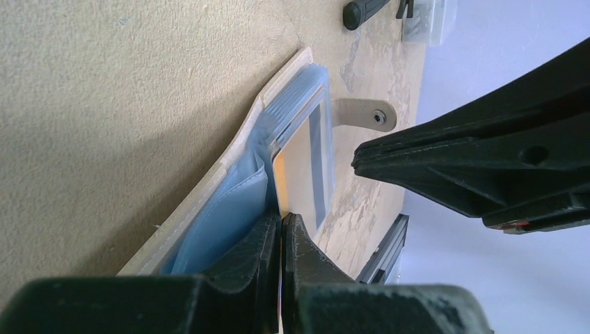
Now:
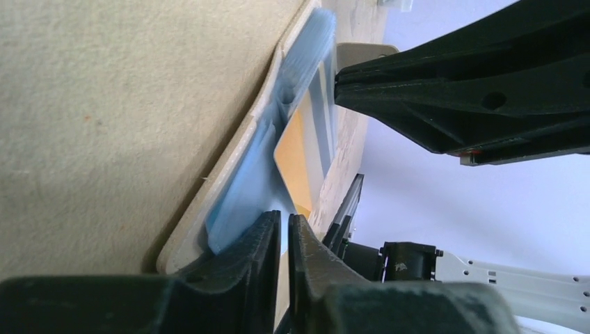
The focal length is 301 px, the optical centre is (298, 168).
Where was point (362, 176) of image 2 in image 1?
[406, 217]
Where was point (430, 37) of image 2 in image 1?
[481, 63]
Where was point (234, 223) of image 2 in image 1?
moved
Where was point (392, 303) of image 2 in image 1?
on the gripper
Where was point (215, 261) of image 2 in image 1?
on the gripper
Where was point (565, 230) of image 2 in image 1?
out of view
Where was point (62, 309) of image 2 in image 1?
on the gripper
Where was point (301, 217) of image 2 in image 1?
on the gripper
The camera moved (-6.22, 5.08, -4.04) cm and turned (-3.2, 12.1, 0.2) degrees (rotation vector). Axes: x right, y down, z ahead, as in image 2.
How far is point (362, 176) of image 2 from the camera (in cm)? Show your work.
In image 1: (406, 217)
Lens distortion: small
With the camera's turn undone = (406, 217) rotated by (3.2, -12.1, -0.2) degrees = (338, 198)
Shift in x = 338 - 362 = -24 px
Pixels from centre = 338 - 298 = 40 px
Depth = (focal length * move right - pixels from centre * move ahead) / shift = (301 * (-6.22) - 40 * (-4.04)) / (-24) = (-1872.22 - (-161.6)) / (-24) = -1710.62 / (-24) = 71.3 cm
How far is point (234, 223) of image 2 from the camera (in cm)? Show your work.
In image 1: it moved, so can't triangulate
Depth by eye ~ 11.1 cm
